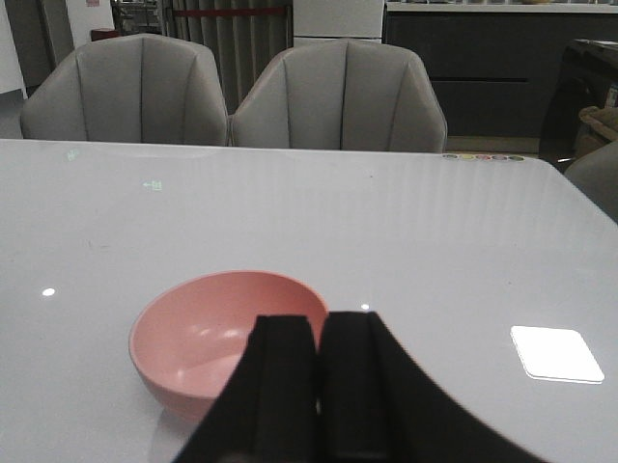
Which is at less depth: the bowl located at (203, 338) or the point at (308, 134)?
bowl located at (203, 338)
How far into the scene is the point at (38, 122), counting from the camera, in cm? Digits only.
110.0
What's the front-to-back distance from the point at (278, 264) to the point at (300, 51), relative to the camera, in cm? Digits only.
62.9
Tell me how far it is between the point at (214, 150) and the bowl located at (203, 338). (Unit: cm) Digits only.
55.4
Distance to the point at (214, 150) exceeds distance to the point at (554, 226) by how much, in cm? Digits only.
28.0
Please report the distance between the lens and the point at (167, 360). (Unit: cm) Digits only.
35.3
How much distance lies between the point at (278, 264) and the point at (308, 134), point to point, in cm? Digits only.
69.2
